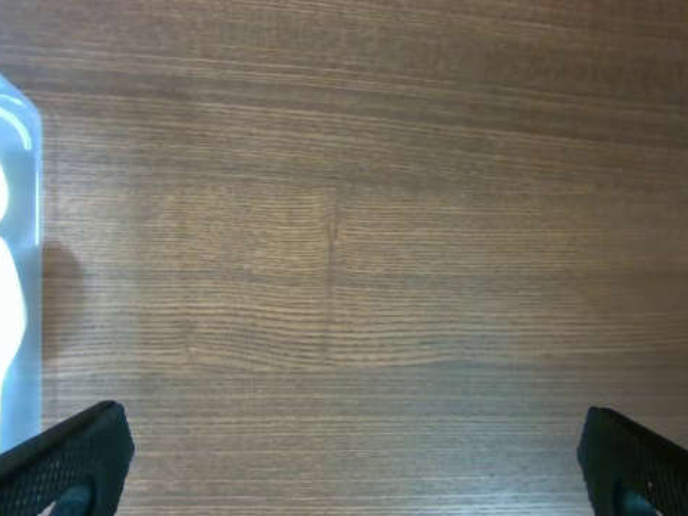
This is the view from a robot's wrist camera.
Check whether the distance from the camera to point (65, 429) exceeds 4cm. yes
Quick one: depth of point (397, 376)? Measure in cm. 26.2cm
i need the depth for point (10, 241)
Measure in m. 0.223m
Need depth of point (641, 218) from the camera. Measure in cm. 29.2cm
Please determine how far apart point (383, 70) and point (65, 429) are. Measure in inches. 9.9in
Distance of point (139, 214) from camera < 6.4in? no
